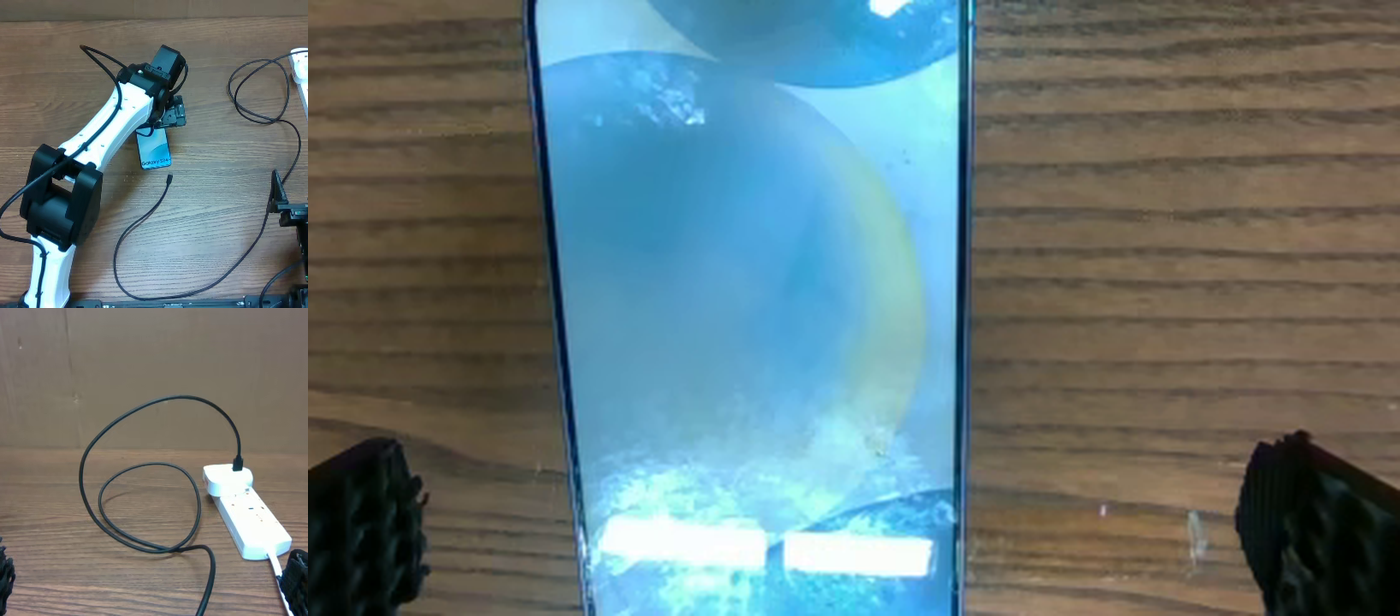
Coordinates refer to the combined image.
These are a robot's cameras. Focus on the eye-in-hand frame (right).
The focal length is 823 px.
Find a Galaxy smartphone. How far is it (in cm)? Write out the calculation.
Pixel: (752, 324)
Endpoints: (553, 298), (967, 298)
Span in the image = 967 - 553 = 414 px
Physical span: about 7.4 cm
Distance from the camera = focal length * physical span / span in the image = 823 * 7.4 / 414 = 14.7 cm
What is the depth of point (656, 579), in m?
0.160
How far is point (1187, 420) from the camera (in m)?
0.167
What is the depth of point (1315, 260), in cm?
16.1
